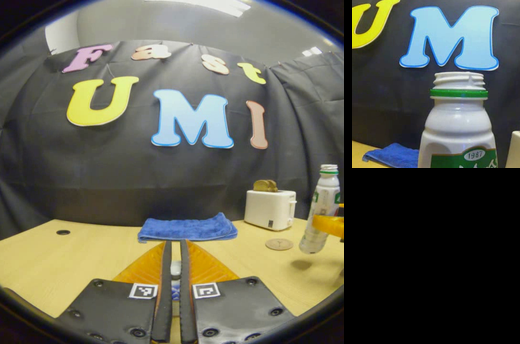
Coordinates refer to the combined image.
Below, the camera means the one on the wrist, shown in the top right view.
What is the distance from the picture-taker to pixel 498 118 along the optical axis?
1.750 feet

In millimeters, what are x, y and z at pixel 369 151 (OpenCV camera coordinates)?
(-222, 238, 497)

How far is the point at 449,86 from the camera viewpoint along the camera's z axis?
0.10 meters

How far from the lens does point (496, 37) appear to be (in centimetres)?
57.7

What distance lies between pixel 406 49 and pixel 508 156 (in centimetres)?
54.5

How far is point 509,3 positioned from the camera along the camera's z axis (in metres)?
0.61

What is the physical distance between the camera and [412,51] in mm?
625

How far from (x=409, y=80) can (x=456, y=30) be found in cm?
26.3

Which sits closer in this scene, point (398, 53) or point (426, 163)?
point (426, 163)

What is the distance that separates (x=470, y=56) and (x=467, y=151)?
1.704 ft

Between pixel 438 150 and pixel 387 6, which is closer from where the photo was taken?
pixel 438 150

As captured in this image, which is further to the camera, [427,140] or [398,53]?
[398,53]

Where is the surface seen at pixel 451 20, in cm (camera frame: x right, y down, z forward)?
(5.2, -27.8, 63.2)

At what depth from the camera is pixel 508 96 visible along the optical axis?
21.06 inches

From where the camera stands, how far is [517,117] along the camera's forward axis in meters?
0.52

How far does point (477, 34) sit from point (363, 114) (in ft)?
1.81

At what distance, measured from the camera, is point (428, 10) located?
0.66m
